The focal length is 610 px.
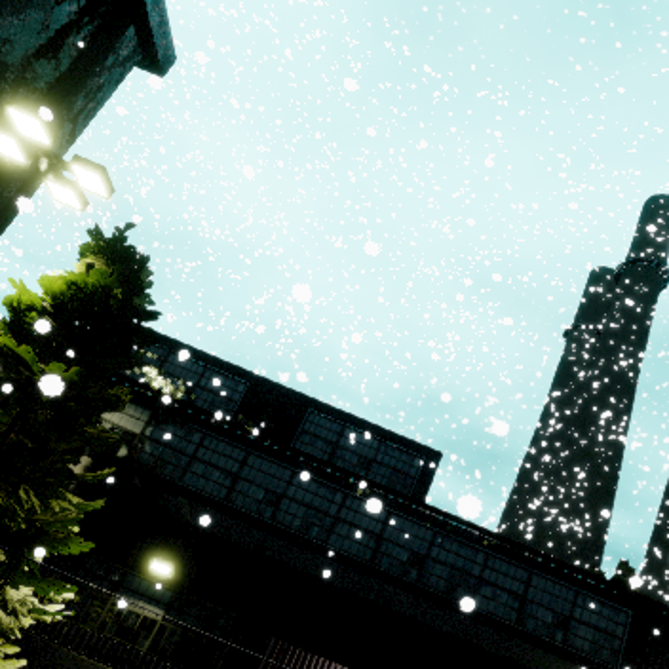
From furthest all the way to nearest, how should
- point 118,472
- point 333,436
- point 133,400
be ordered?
point 333,436 > point 133,400 > point 118,472

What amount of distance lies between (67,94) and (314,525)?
37.5 ft

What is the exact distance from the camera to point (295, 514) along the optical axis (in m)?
14.6

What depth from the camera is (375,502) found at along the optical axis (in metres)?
3.63

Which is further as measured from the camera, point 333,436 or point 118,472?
point 333,436

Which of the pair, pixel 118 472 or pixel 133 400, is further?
pixel 133 400

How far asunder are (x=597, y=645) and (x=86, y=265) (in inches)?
578

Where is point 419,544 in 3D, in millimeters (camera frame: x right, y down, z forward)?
(2128, 5339, 14401)

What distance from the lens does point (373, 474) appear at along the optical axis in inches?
720

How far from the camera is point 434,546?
14.4 meters

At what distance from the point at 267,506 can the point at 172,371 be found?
6653 mm

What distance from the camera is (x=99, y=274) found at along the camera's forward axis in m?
12.2

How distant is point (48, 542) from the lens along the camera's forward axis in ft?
33.6

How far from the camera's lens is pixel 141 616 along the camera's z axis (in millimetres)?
13286

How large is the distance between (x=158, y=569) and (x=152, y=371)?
7.45 m

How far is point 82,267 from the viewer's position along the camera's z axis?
13.7m

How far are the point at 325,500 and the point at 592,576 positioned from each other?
6.96m

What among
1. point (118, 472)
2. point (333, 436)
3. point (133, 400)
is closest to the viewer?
point (118, 472)

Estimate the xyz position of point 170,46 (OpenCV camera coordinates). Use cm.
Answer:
(-414, -712, 1775)

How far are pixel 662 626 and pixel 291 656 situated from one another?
943 centimetres

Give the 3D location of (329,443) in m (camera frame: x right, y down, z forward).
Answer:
(-0.11, 3.57, 18.70)

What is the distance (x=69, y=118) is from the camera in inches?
618
